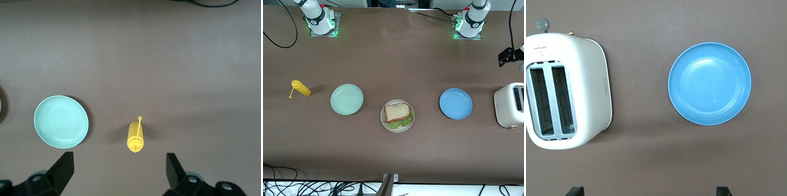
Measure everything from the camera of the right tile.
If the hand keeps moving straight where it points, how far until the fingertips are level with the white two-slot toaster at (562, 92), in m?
0.275 m.
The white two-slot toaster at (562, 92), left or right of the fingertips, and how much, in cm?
Left by 18.9 cm.
